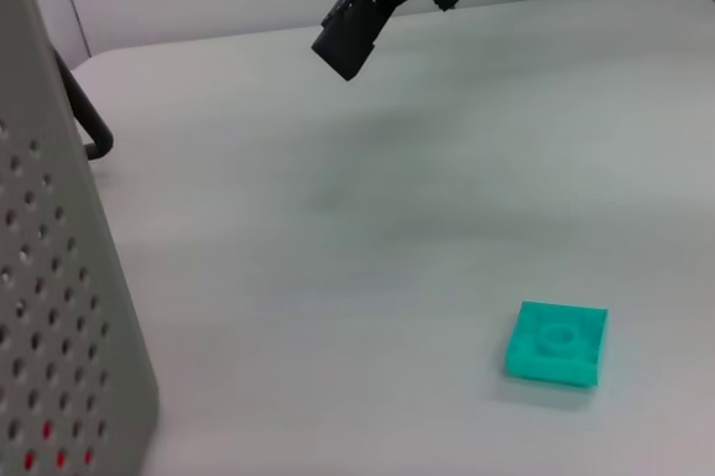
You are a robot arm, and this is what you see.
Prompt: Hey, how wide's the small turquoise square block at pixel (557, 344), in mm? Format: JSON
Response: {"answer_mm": 31}

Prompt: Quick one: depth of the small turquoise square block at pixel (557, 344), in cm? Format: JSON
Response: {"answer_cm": 26.5}

